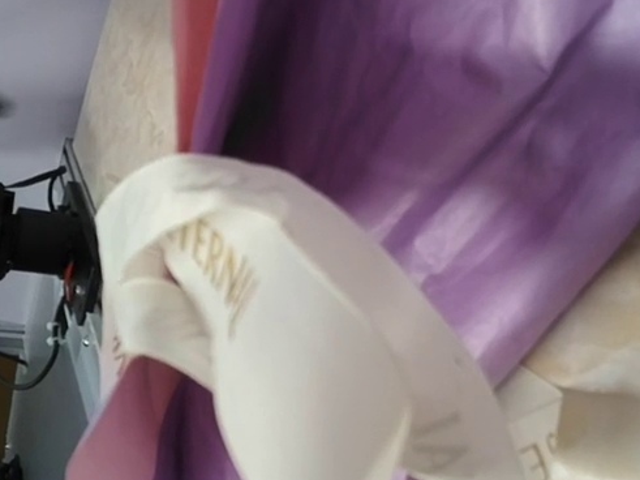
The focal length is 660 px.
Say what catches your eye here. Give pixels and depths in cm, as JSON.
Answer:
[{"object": "ribbon", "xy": [310, 372], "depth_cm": 8.3}]

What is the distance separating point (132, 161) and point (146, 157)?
0.039 meters

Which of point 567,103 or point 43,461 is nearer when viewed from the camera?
point 567,103

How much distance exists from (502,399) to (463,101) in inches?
3.59

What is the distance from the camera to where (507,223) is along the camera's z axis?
0.186 metres

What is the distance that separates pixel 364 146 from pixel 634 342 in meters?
0.123

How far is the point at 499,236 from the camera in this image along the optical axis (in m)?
0.188

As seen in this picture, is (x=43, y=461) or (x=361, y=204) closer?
(x=361, y=204)

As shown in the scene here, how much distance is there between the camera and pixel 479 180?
0.644 ft

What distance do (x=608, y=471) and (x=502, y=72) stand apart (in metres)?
0.115

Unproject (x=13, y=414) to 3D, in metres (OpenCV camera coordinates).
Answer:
(-0.444, 0.252, 0.902)

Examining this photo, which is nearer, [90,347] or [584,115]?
[584,115]

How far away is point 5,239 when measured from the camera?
1.903 ft

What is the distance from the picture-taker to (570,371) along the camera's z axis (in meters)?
0.168

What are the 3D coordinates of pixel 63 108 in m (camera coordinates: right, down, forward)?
(-0.321, -0.163, 0.794)

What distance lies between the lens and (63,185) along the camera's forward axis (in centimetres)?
78.7

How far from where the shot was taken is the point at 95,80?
28.32 inches

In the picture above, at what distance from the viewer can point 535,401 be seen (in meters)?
0.176
